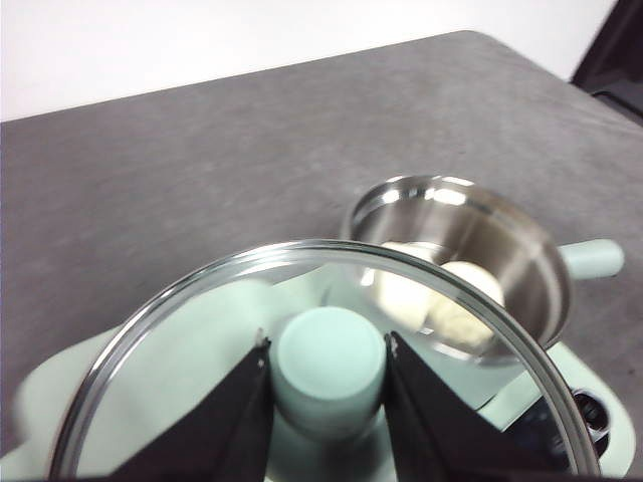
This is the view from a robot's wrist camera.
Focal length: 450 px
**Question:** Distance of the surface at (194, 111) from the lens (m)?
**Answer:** 0.595 metres

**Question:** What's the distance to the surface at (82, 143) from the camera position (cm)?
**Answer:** 51.8 centimetres

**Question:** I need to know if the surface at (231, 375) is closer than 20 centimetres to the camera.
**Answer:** Yes

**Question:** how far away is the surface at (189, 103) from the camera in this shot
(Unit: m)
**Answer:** 0.605 metres

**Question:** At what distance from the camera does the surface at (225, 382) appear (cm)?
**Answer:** 9.5 centimetres

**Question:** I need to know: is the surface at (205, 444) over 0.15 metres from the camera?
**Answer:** No

